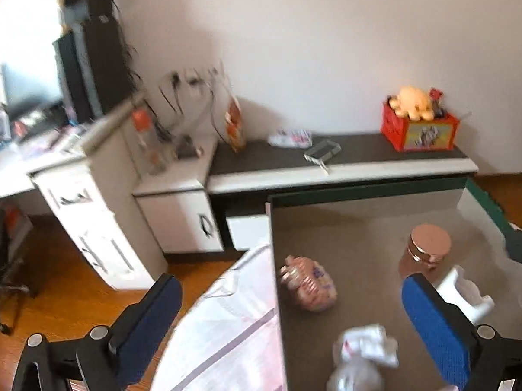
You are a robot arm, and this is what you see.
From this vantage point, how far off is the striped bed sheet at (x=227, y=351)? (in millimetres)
around 210 mm
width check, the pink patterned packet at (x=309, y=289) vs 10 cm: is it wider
no
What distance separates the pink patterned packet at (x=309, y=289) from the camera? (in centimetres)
around 21.6 cm
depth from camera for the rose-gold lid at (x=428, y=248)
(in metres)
around 0.227 m
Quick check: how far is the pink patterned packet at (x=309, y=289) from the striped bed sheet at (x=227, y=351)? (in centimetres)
around 9.7 cm
